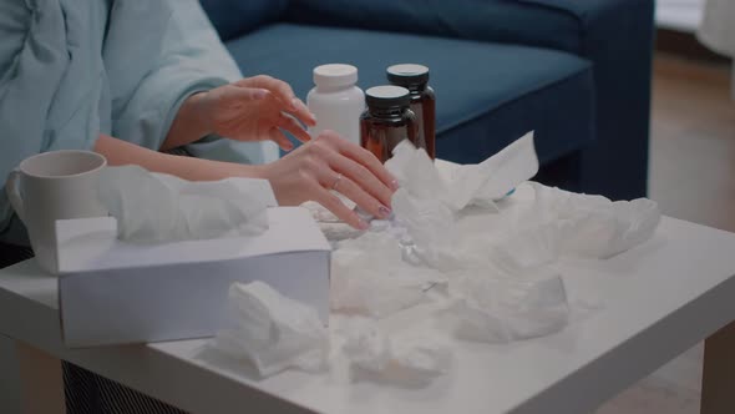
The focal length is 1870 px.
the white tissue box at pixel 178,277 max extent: 24cm
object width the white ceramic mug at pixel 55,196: 10cm
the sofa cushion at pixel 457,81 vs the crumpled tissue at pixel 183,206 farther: The sofa cushion
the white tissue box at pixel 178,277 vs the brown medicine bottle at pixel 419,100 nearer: The white tissue box
